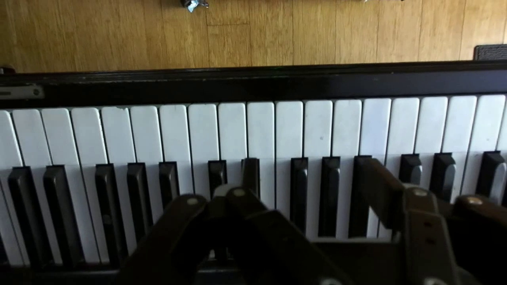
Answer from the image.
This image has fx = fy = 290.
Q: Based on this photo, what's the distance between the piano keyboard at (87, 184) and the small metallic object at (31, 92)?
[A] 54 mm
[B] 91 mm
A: [B] 91 mm
